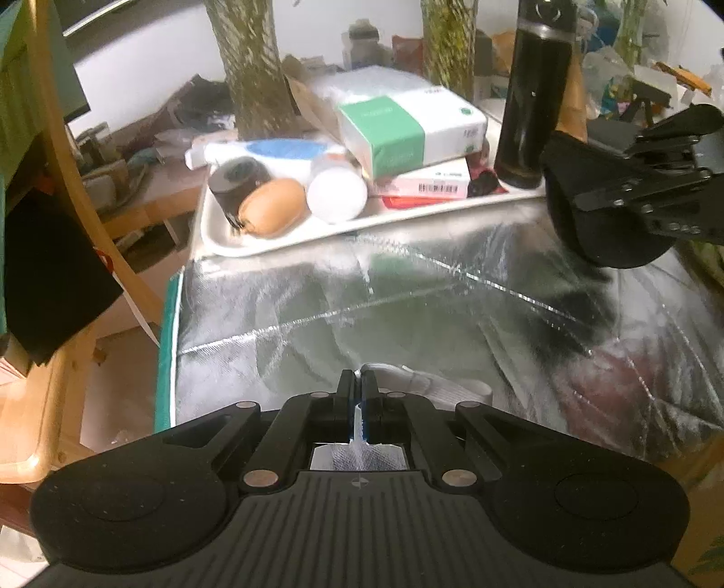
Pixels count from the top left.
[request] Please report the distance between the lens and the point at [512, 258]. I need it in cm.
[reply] 29 cm.
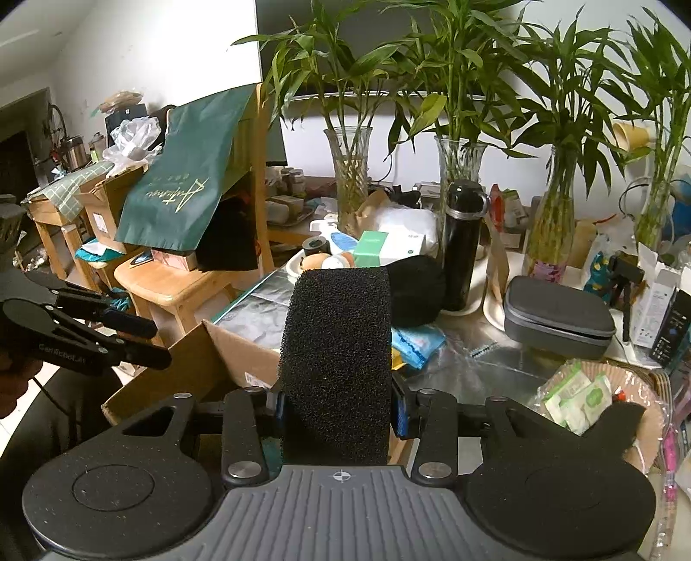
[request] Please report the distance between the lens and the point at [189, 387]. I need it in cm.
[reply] 35 cm.
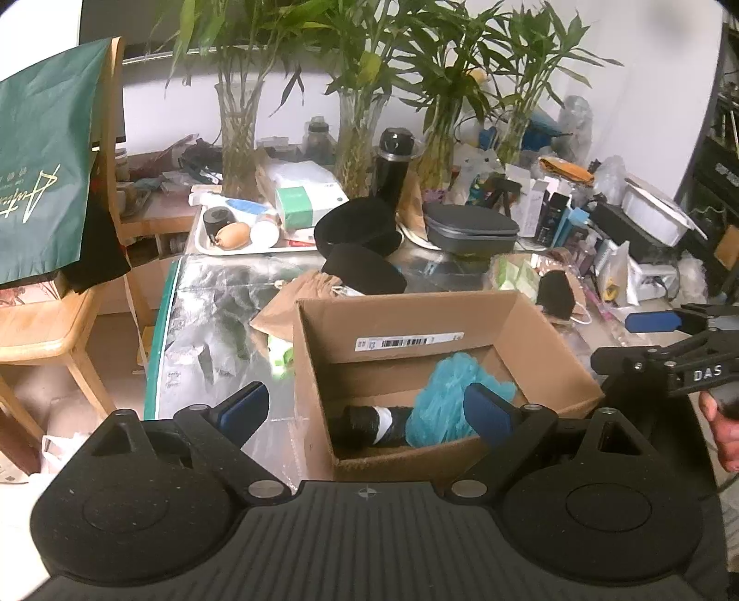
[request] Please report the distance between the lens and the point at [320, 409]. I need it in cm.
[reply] 21 cm.
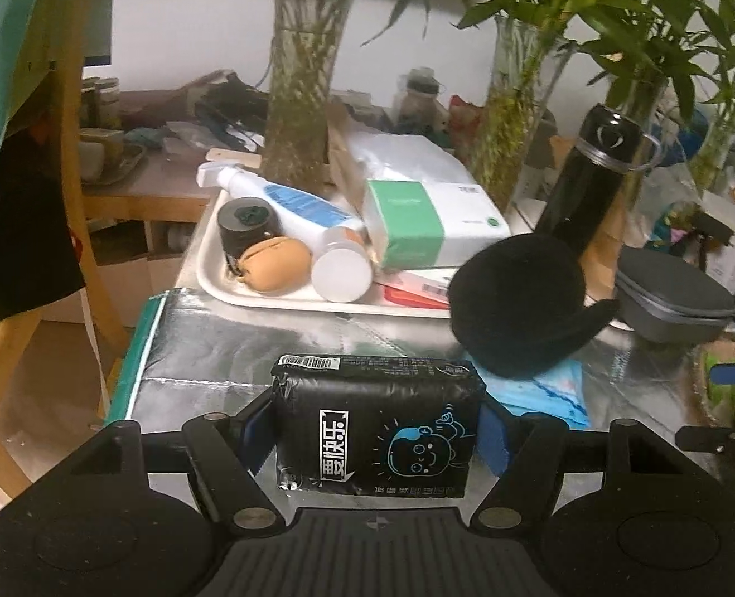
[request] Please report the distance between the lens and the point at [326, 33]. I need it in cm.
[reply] 38 cm.
